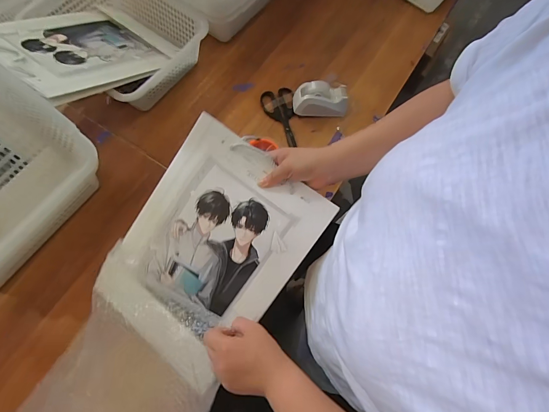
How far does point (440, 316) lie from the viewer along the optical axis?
0.200 meters

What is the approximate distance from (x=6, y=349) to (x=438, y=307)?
707mm

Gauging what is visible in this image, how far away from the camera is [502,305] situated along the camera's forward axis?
0.175 m

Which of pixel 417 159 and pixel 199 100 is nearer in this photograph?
pixel 417 159

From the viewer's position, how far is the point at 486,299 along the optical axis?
0.598ft

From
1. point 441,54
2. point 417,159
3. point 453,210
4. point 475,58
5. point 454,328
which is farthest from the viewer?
point 441,54

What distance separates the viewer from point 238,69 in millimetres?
804

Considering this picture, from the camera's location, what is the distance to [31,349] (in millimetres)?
568

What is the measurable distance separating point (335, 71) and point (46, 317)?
813 mm

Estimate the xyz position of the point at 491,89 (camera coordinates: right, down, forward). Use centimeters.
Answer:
(16.6, -8.9, 24.6)

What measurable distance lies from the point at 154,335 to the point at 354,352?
0.363m

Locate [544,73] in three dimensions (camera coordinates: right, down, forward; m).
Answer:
(0.177, -0.087, 0.211)

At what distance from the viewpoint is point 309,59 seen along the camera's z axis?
815 millimetres

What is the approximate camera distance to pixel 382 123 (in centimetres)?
45.2

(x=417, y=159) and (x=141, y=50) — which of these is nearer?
(x=417, y=159)

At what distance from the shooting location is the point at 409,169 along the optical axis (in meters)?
0.259

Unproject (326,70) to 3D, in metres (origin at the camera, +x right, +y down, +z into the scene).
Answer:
(0.131, -0.337, 0.804)

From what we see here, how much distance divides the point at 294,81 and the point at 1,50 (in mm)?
575

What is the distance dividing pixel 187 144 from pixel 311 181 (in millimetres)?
202

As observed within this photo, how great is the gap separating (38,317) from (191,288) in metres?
0.322

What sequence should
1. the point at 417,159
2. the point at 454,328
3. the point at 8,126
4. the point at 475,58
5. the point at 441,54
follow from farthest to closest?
the point at 441,54 → the point at 8,126 → the point at 475,58 → the point at 417,159 → the point at 454,328

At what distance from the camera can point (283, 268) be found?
1.526ft

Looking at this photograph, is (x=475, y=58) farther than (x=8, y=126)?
No
